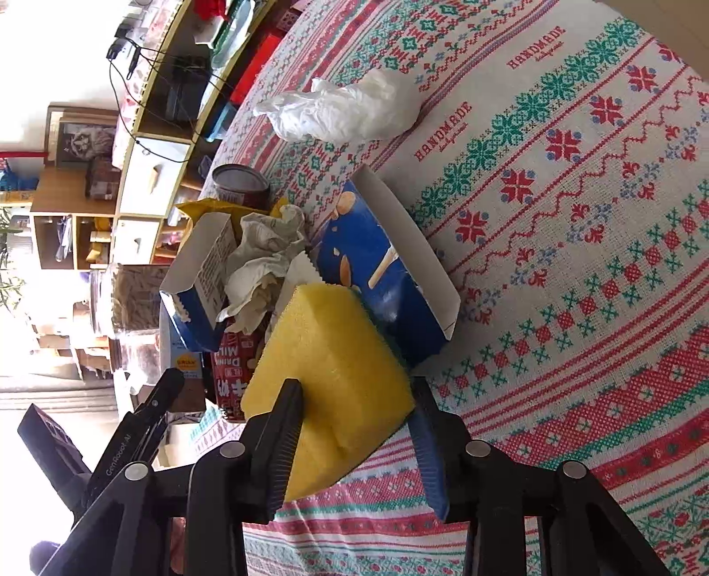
> Is it the case that the white tissue at x=350, y=111 lies farther from the camera than point x=554, y=213? Answer in JSON.
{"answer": true}
> Could you estimate how far the yellow sponge at x=328, y=346 is from the camera? (Unit: mm) Answer in JSON.
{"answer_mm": 96}
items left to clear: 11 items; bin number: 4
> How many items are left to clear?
There are 11 items left to clear.
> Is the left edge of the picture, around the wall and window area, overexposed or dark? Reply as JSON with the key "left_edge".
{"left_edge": "overexposed"}
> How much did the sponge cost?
The photo can't show what the sponge cost, so I can't tell.
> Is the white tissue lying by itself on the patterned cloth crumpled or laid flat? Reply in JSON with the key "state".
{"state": "crumpled"}
> Point x=534, y=219 or the open blue box at x=381, y=266: which one is nearer the camera? Answer in JSON.
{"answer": "point x=534, y=219"}
